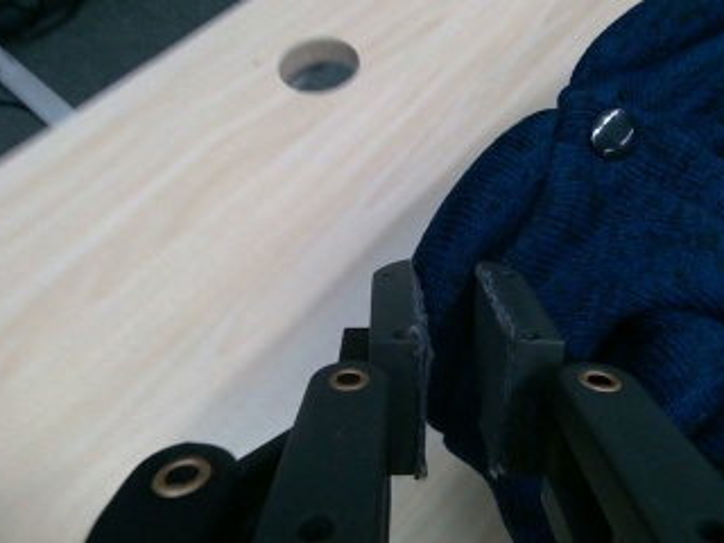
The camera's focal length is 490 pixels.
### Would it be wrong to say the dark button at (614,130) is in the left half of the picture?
yes

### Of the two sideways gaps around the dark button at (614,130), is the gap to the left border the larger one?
yes

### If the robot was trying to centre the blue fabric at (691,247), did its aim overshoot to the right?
no

